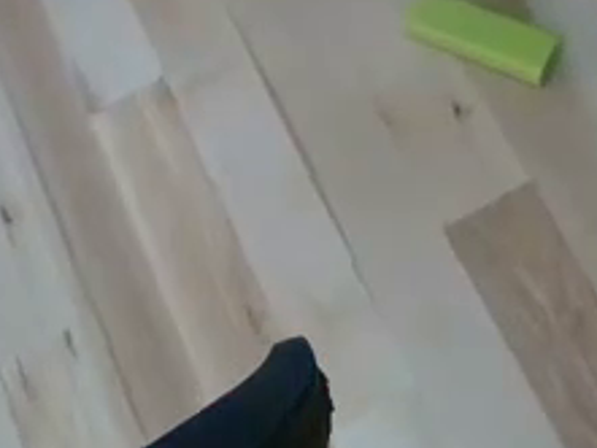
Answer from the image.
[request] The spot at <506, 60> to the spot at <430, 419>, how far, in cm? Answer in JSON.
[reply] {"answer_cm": 16.7}
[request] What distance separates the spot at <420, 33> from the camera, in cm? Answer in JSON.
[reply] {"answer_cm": 41.8}
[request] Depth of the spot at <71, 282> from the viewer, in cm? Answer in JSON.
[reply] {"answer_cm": 44.1}
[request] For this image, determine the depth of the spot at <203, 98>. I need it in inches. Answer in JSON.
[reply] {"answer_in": 17.8}
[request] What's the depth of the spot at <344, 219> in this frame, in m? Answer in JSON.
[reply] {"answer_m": 0.411}
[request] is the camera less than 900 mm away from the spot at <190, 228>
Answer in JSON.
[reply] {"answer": true}
